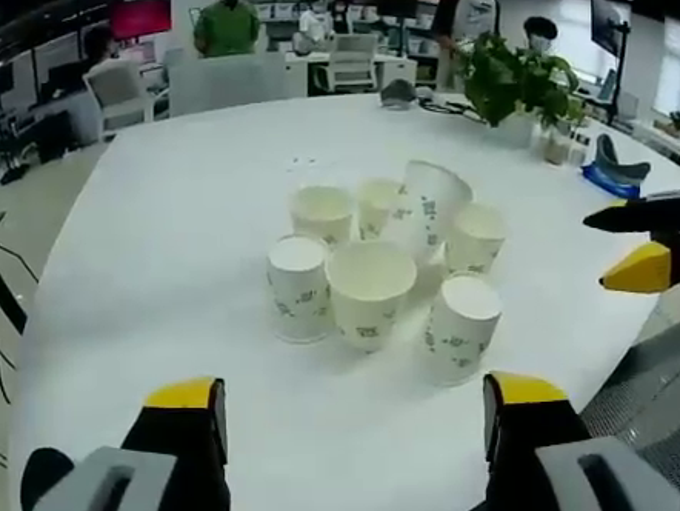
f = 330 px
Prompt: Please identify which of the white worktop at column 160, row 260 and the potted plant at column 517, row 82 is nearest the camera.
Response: The white worktop is closest.

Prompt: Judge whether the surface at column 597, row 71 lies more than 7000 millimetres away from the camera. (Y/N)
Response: N

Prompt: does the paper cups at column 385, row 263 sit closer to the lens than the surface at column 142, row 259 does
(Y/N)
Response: Y

